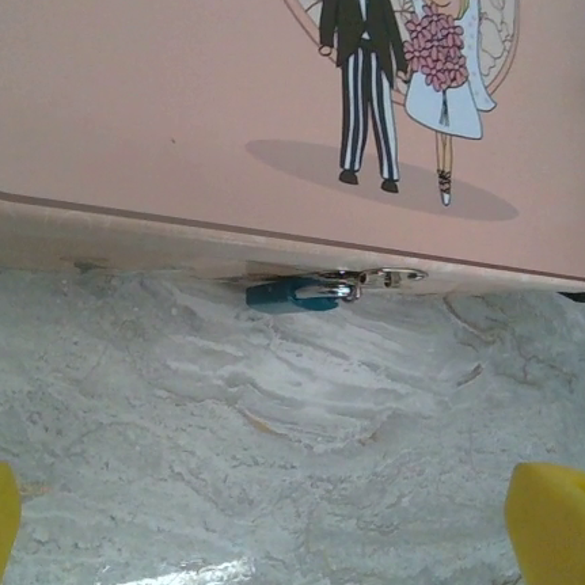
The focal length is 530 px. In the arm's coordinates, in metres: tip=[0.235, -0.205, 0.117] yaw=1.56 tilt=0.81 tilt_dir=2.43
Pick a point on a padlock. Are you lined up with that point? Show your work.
Padlock: at (300, 293)
Where the gripper would land, going straight down: (88, 433)
Offset right in the image: about 0.057 m
Offset up in the image: about 0.047 m
Image right, in the arm's axes = (cos(yaw), sin(yaw)) = (cos(1.56), sin(1.56)) = (0.011, 1.000)
Image up, in the arm's axes = (-sin(yaw), cos(yaw)) = (-1.000, 0.011)
Move = offset right * image right + offset up * image up = 0.057 * (0.011, 1.000) + 0.047 * (-1.000, 0.011) = (-0.046, 0.058) m
Target = tip + move = (0.235, -0.205) + (-0.046, 0.058) = (0.189, -0.147) m
Distance to move = sqrt((-0.046)^2 + 0.058^2) = 0.074 m
Lined up (within 0.02 m)? 0.074 >= 0.02, so no
